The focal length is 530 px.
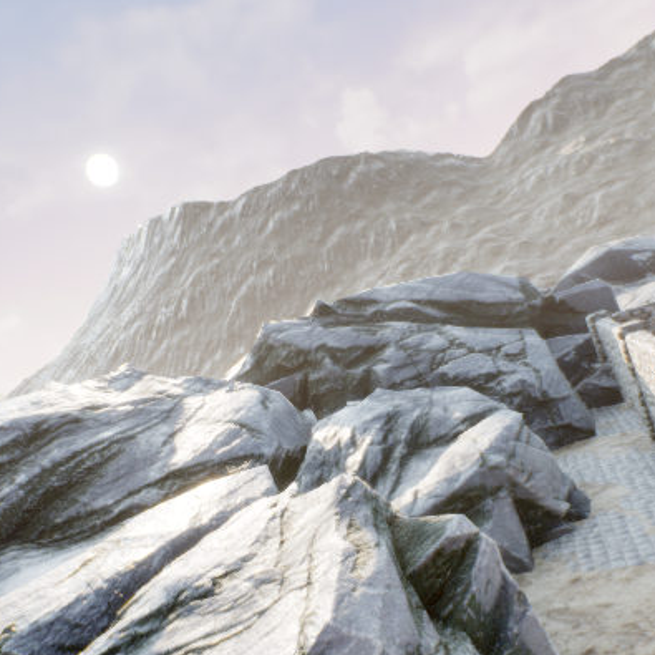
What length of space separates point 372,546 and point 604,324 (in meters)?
16.1

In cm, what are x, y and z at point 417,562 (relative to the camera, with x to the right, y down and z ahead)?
(101, 270, 587)

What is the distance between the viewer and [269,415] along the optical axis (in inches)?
557

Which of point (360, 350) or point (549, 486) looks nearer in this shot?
point (549, 486)

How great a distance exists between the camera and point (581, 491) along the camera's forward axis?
12.2 m

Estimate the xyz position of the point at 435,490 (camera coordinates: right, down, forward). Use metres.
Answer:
(2.19, 3.39, 10.78)

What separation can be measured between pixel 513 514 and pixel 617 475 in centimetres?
434

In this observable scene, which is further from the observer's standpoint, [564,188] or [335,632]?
[564,188]

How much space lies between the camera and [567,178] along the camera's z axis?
83546mm

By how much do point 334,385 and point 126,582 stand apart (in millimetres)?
13308

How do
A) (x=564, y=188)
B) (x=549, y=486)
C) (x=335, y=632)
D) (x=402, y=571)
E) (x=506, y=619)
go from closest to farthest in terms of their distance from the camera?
(x=335, y=632), (x=402, y=571), (x=506, y=619), (x=549, y=486), (x=564, y=188)

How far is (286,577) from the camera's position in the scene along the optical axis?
5394 millimetres

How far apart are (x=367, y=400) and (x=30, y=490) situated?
9473mm

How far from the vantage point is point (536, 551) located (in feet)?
34.6

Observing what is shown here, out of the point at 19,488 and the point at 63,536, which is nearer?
the point at 63,536

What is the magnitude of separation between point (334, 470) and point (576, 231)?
6204cm

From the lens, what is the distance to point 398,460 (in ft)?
41.3

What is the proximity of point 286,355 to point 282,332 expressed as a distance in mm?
1069

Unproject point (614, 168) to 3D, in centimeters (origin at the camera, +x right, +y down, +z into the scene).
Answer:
(3943, -2144, 7905)

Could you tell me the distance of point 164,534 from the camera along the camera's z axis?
343 inches

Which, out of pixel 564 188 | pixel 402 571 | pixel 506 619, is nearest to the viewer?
pixel 402 571

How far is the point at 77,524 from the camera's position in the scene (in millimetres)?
10872

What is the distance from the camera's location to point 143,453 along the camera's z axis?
13093 millimetres
